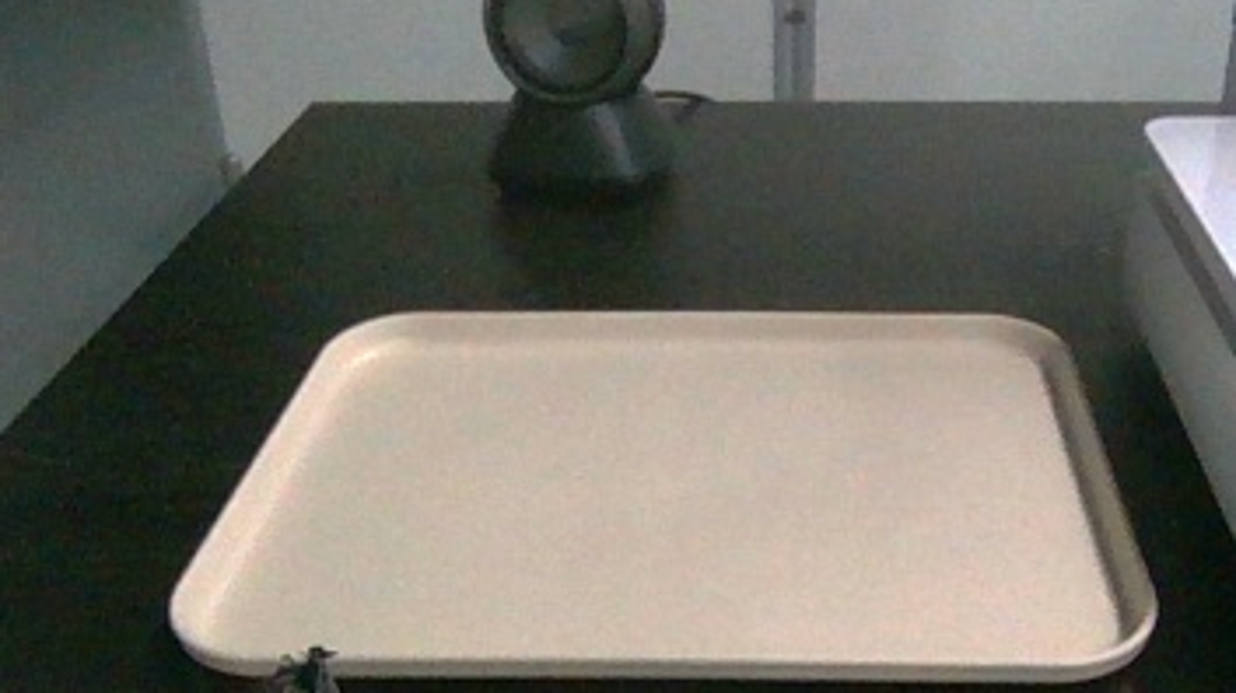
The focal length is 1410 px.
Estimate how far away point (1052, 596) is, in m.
0.446
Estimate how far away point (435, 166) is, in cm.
77.6
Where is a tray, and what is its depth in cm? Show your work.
Position in the image: (698, 495)
Endpoints: (237, 491), (1119, 500)
Apparent size = sqrt((1119 - 237)^2 + (500 - 491)^2) = 882 px
True size: about 30.3 cm
Depth = focal length * true size / apparent size = 1410 * 30.3 / 882 = 48.4 cm
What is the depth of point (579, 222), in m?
0.714
